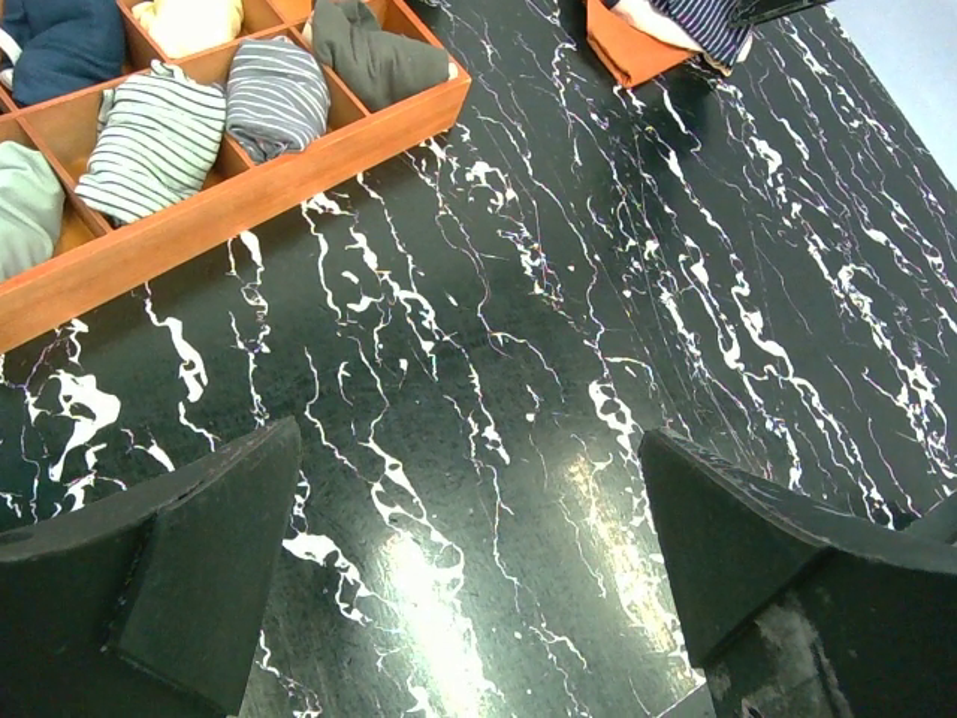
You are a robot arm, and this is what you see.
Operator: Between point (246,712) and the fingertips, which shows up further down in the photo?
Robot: point (246,712)
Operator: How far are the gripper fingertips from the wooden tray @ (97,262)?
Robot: roughly 10.0 in
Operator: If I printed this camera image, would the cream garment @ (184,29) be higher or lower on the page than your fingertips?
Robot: higher
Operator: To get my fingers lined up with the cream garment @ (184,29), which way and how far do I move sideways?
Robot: left by 7.3 in
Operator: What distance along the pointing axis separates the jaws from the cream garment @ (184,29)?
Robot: roughly 12.3 in
